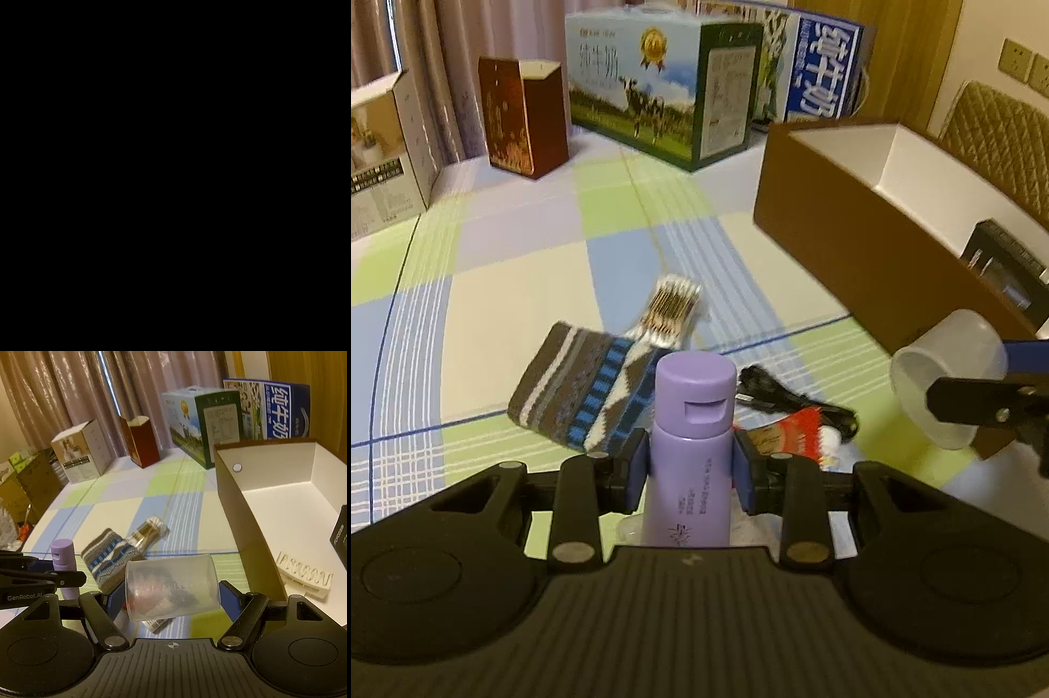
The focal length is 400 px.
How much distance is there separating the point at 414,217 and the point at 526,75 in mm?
232

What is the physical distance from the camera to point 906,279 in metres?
0.279

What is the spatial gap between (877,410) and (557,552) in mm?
288

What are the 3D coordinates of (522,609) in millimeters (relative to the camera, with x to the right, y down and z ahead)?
(-26, 39, 45)

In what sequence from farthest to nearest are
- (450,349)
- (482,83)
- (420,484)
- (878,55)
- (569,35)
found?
(878,55) → (569,35) → (482,83) → (450,349) → (420,484)

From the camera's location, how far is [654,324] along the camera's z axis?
0.992 feet

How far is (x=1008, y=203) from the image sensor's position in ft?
1.129

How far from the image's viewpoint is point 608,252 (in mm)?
380

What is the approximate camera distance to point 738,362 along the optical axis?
0.315 m

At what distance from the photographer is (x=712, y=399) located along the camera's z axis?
12.3 cm

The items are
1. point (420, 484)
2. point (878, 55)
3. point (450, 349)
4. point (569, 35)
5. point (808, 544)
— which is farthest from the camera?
point (878, 55)

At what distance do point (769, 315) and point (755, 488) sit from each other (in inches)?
10.20

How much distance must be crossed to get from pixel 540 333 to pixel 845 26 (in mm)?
543

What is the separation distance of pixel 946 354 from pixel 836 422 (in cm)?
12.8

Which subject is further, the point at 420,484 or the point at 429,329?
the point at 429,329

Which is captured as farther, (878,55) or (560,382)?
(878,55)

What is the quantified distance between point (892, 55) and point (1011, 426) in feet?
2.844

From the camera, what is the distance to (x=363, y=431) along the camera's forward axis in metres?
0.238

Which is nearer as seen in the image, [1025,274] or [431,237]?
[1025,274]

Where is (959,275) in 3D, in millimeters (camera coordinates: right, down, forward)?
(182, -51, 234)

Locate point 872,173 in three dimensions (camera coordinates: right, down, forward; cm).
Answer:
(24.0, -24.0, 47.9)

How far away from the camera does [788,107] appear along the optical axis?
0.529 m

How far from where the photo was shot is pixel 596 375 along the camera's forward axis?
0.882 ft
